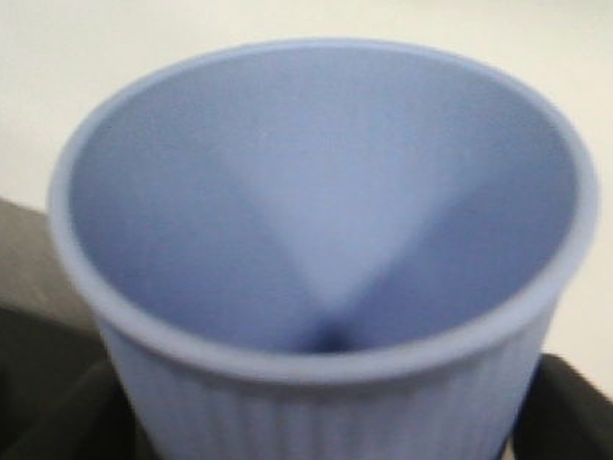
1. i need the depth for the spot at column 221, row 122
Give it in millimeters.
160
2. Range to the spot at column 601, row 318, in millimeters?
498
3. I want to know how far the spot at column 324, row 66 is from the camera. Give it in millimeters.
159
